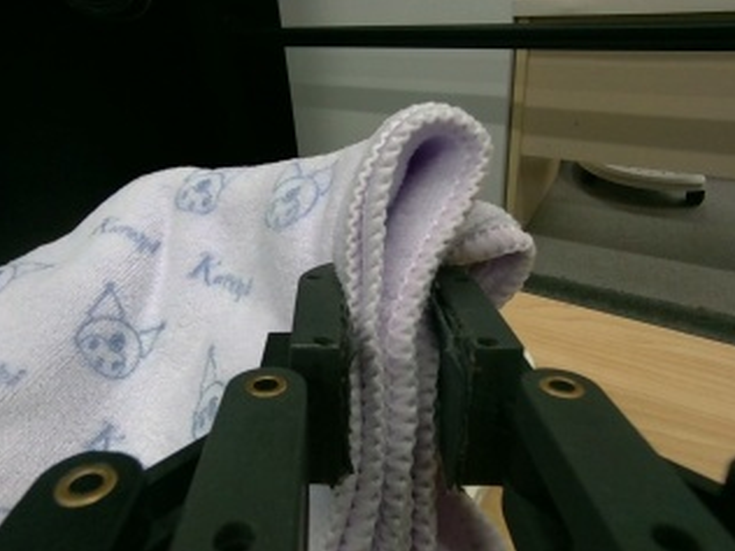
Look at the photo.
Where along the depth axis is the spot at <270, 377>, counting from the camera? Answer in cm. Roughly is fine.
About 7 cm
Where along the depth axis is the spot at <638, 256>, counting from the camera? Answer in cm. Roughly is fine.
About 150 cm
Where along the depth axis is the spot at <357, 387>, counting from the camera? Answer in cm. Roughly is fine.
About 9 cm
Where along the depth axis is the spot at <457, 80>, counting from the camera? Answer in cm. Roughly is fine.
About 132 cm
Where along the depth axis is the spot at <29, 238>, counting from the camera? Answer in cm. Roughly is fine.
About 98 cm
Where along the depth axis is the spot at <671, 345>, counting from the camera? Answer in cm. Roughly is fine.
About 42 cm
